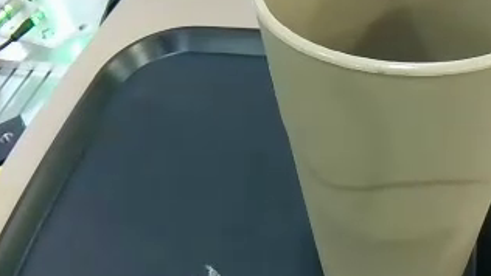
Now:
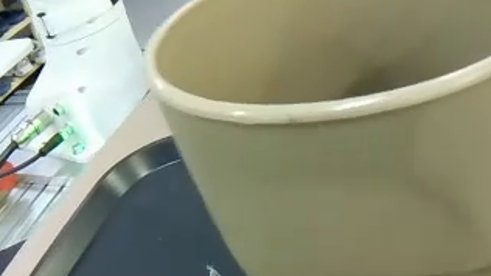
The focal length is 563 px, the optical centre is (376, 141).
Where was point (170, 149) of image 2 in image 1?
[166, 40]
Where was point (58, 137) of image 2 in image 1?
[29, 22]
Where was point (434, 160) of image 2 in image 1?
[486, 98]
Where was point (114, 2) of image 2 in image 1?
out of view
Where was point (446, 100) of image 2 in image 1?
out of view
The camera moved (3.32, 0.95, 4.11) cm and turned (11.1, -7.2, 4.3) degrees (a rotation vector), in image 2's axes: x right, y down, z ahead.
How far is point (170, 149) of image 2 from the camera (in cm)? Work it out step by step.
In image 1: (166, 40)
Lens distortion: too large to triangulate
Estimated depth ≈ 35.2 cm
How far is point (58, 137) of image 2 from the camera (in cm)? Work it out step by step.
In image 1: (29, 22)
Lens distortion: too large to triangulate
Estimated depth ≈ 59.9 cm
